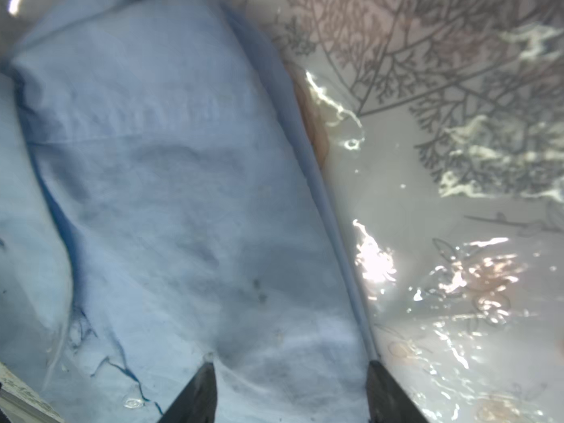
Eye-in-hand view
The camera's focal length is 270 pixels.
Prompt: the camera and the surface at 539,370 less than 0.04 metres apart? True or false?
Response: false

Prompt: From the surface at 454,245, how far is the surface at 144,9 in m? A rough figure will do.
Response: 0.10 metres

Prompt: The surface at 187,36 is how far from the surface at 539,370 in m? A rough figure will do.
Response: 0.14 metres

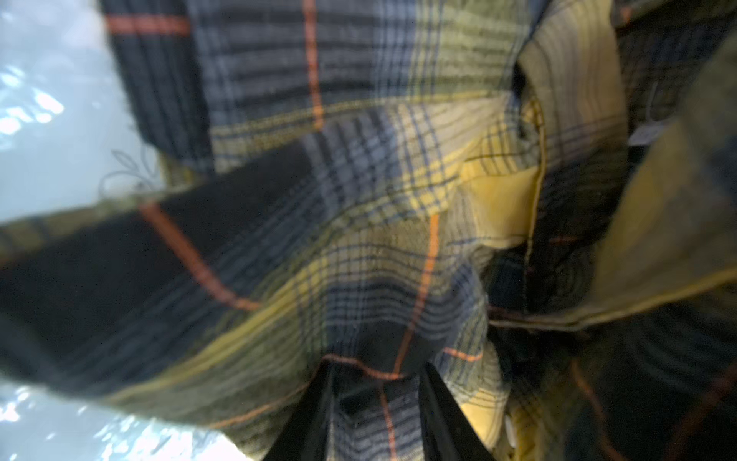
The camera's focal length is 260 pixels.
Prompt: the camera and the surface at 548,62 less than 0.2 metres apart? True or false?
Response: true

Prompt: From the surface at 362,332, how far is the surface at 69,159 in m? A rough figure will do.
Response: 0.09 metres

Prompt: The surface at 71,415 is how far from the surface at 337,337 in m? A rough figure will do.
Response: 0.07 metres

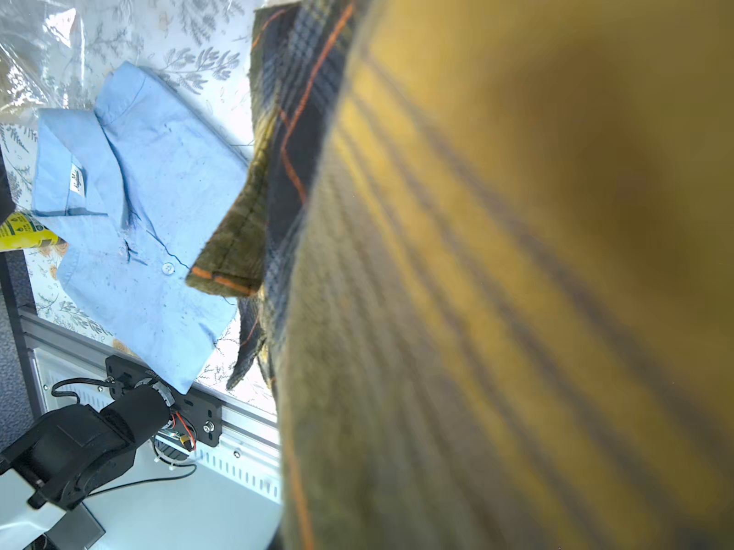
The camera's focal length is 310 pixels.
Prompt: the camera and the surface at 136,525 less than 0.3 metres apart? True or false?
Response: false

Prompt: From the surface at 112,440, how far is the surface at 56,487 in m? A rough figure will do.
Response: 0.06 metres

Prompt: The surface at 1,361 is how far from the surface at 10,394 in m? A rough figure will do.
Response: 0.07 metres

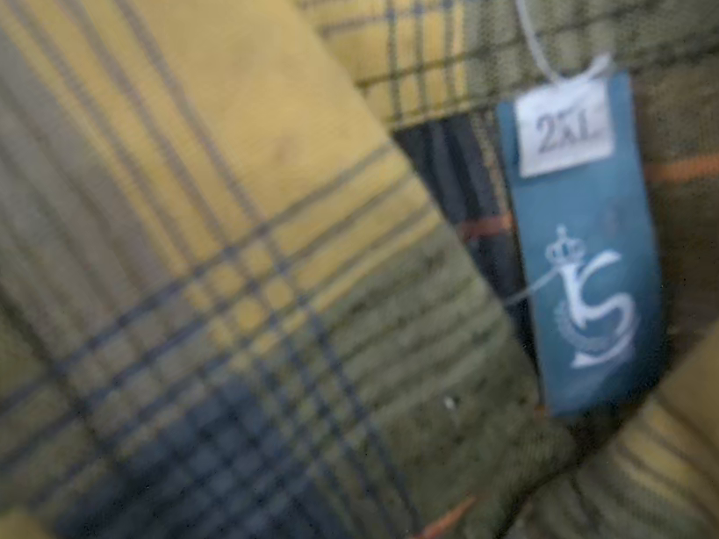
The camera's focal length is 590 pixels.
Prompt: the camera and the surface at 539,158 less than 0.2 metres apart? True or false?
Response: true

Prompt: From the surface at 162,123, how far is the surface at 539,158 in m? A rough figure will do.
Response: 0.05 metres

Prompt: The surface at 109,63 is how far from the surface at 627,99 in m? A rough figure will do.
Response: 0.07 metres

